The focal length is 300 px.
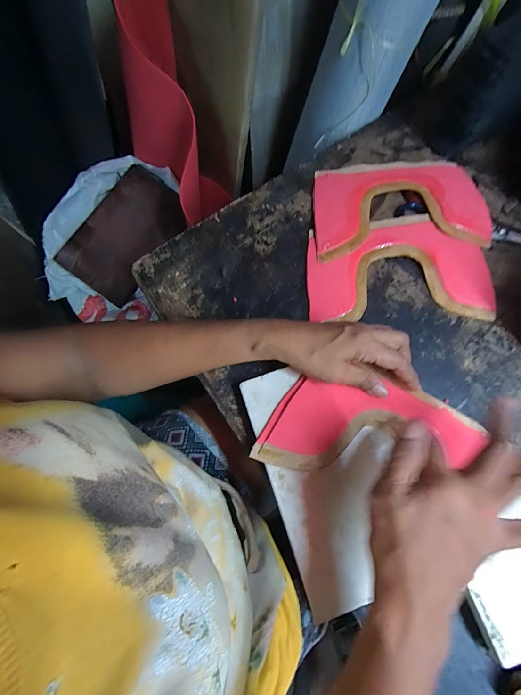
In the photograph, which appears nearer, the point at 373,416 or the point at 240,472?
the point at 373,416

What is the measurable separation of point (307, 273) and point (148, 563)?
1.042 ft

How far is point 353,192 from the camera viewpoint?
397 mm

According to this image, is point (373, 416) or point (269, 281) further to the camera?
point (269, 281)

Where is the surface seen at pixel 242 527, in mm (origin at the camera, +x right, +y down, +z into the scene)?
(-21, 209, 348)

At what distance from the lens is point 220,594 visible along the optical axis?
19.8cm

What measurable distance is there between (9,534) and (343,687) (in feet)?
0.77

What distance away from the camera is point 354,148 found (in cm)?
42.9

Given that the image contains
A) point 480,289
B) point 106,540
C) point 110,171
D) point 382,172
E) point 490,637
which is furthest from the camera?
point 110,171

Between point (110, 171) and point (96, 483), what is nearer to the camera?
point (96, 483)

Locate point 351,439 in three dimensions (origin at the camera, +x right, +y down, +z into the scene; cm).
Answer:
(8.9, 9.1, 29.5)

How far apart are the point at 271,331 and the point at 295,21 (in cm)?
50.1

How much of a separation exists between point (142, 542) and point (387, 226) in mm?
404

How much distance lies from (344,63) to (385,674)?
1.964 feet

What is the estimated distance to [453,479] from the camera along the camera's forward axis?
0.653 feet

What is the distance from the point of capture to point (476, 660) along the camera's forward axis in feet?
0.87

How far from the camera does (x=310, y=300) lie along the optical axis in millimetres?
362

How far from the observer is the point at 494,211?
0.40 m

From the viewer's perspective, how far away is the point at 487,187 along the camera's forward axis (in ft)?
1.33

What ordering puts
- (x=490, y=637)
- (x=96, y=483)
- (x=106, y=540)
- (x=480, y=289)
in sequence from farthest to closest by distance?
(x=480, y=289) → (x=490, y=637) → (x=96, y=483) → (x=106, y=540)

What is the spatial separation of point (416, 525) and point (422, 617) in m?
0.05

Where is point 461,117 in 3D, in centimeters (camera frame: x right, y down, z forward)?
(24.6, -28.2, 37.3)

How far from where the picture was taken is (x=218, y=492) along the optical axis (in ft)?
1.01
